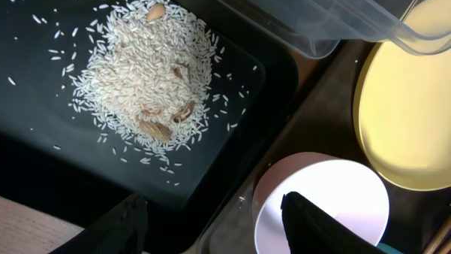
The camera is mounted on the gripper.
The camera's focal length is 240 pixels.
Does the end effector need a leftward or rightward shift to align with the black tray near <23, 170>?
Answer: Left for the black tray near <23, 170>.
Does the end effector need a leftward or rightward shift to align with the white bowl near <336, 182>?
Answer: Right for the white bowl near <336, 182>.
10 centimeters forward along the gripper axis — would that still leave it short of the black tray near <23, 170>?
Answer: no
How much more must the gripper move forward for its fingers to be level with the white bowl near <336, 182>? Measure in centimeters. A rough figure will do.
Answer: Estimated 11 centimeters.
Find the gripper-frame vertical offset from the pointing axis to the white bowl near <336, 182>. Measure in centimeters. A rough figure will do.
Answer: The gripper should go 8 centimeters down.
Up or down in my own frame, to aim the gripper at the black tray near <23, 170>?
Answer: You'd move down.
